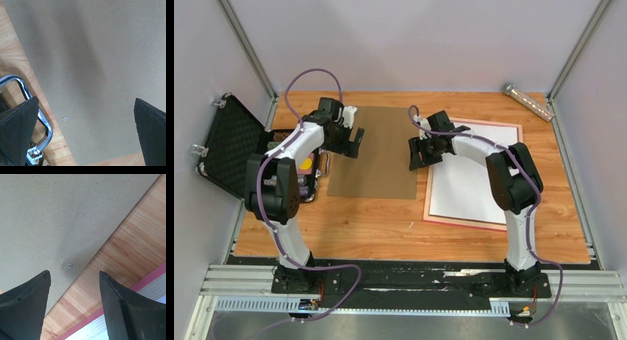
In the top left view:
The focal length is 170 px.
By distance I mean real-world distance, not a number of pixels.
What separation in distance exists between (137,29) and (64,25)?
8.0cm

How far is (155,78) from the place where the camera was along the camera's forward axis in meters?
0.203

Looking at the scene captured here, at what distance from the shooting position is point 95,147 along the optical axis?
0.247 m

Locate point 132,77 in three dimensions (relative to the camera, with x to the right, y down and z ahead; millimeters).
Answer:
(61, -7, 203)

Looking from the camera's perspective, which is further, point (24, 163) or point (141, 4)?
point (141, 4)

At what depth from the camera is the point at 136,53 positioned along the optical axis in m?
0.192

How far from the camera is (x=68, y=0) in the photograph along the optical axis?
173mm

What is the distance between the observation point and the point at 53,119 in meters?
0.228

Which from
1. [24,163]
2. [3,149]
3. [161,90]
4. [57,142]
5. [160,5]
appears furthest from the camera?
[57,142]

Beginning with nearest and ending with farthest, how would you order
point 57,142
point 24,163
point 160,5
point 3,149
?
point 3,149 < point 24,163 < point 160,5 < point 57,142

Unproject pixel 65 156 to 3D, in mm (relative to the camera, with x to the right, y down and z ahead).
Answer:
(-26, 112, 254)

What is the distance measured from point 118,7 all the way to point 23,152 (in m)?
0.160

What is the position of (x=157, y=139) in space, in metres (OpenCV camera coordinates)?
(0.045, 0.034, 0.100)

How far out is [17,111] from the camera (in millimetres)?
108

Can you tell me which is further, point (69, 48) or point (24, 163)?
point (69, 48)

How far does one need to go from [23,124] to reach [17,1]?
0.429ft

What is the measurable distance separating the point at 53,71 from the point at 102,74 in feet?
0.195

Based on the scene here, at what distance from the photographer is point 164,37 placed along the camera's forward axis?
0.184m

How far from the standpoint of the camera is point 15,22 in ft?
0.596

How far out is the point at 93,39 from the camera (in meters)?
0.187

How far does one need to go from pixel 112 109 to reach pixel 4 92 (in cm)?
14.1

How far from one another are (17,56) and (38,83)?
0.040 meters

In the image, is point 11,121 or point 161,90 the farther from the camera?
point 161,90
